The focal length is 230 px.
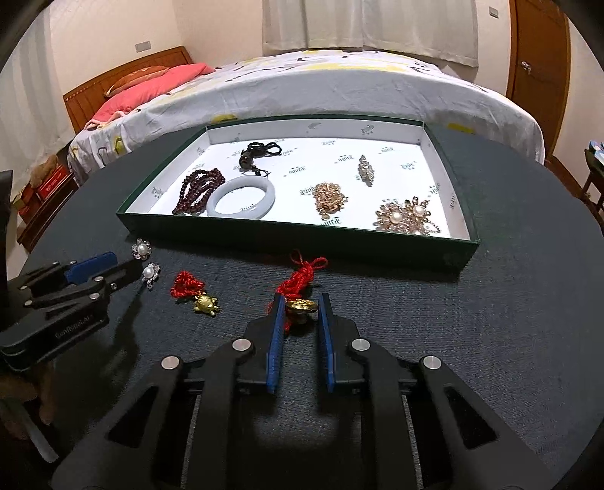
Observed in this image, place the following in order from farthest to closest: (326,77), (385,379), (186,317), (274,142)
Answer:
(326,77) > (274,142) > (186,317) > (385,379)

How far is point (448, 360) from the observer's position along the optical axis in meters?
0.107

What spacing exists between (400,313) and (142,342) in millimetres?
186

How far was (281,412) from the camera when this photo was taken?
0.335 feet

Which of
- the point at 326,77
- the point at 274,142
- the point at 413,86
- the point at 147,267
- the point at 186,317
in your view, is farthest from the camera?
the point at 326,77

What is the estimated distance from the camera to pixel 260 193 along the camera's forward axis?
0.228m

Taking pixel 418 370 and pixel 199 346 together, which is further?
pixel 199 346

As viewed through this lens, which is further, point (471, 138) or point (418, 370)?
point (471, 138)

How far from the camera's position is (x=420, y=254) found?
0.136 metres

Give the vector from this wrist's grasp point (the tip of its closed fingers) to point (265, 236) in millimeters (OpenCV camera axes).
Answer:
(-26, -41, 30)

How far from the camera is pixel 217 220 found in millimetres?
157

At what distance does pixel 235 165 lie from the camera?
279 mm

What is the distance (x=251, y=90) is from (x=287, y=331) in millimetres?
560

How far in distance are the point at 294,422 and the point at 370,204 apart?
178 mm

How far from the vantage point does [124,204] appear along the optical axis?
0.671ft

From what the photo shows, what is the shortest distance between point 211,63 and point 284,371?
2425 millimetres

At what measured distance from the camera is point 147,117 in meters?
0.580

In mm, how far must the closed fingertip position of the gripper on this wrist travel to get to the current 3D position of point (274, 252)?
56

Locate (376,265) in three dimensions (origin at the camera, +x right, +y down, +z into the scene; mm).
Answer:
(52, 15, 157)

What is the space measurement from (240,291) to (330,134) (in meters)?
0.242

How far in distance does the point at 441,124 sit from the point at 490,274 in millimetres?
414

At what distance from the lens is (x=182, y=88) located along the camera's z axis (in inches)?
34.41

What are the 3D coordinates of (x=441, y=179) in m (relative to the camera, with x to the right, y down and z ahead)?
(0.137, -0.063, 0.194)

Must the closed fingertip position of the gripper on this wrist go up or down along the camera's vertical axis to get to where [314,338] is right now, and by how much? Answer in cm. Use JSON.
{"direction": "down", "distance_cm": 2.1}

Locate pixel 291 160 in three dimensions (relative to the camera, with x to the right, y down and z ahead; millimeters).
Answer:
(-12, -98, 265)

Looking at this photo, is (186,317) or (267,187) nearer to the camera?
(186,317)

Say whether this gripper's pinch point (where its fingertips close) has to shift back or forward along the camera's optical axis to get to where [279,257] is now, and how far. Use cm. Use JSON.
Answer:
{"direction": "forward", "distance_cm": 4.4}
